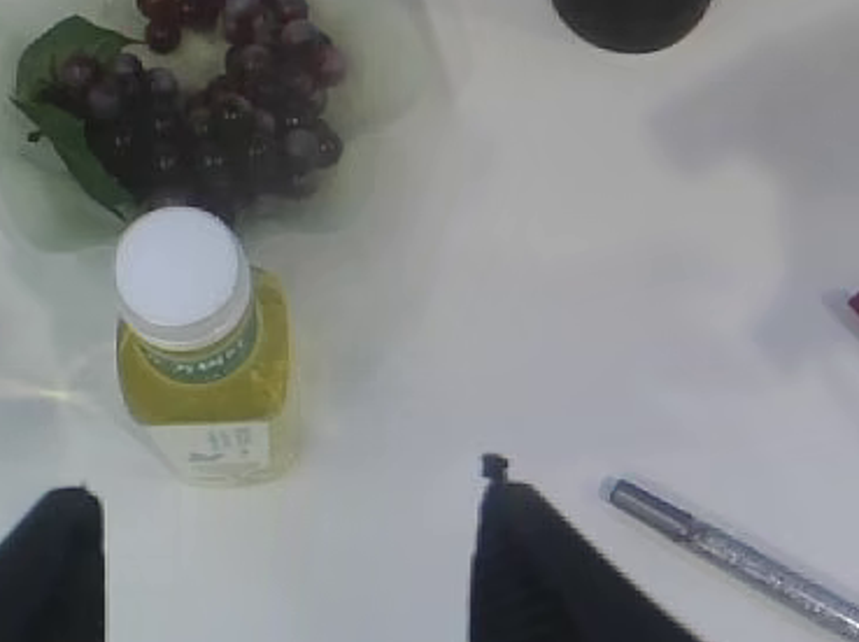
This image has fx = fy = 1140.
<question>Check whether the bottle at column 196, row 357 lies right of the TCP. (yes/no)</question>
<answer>No</answer>
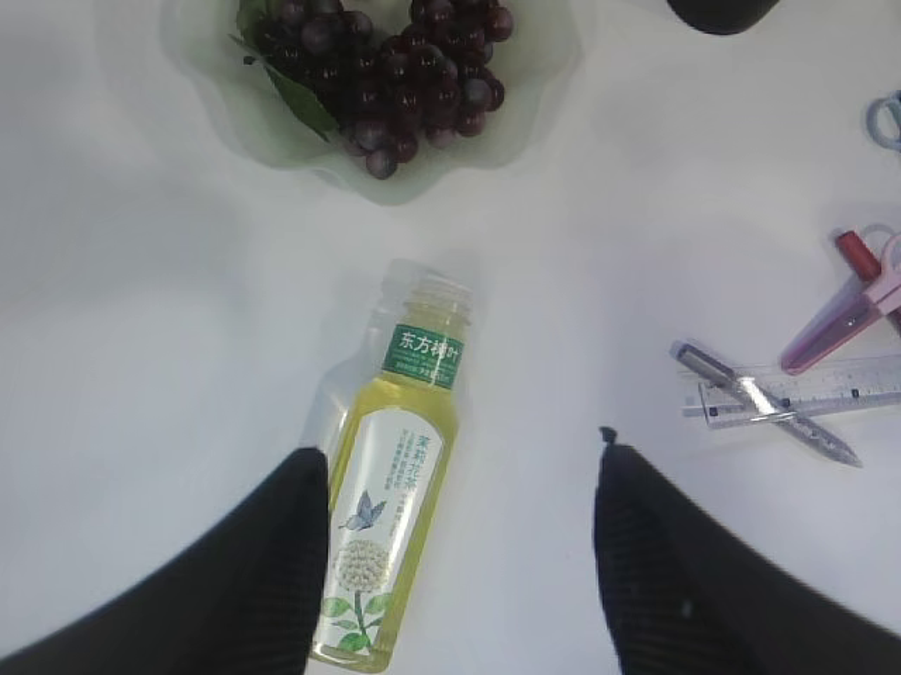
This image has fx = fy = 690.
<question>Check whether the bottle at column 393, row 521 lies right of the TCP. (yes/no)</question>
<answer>No</answer>
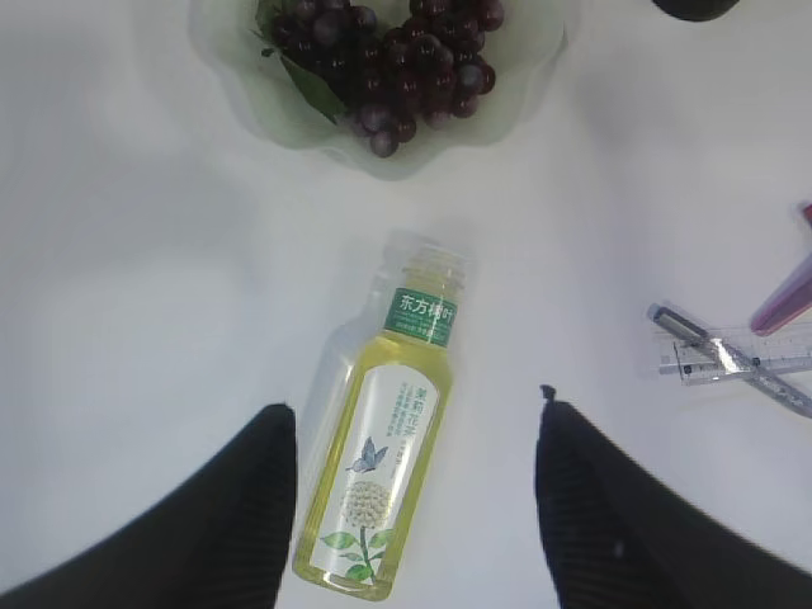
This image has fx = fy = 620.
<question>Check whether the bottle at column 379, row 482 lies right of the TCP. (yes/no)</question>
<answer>No</answer>
